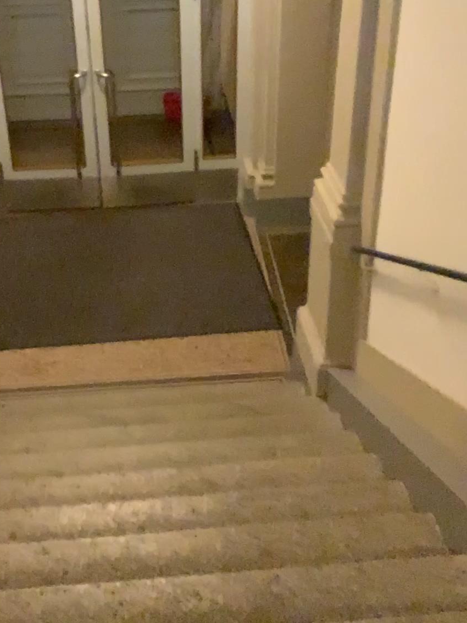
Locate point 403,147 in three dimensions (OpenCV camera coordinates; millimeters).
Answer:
(731, -706, 3800)

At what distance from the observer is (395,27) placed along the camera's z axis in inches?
148

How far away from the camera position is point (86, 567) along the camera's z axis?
9.91ft

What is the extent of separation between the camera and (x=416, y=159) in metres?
3.67

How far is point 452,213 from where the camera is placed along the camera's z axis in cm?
337

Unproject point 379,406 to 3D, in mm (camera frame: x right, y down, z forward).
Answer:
(697, 456, 4335)

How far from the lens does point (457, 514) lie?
3.06 m

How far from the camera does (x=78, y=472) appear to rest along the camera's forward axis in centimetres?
396

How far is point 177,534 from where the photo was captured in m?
3.28

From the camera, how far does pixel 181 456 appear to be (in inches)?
165

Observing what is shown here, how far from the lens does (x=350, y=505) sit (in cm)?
347

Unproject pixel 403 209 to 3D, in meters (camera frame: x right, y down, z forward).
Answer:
(0.74, -0.45, 3.87)
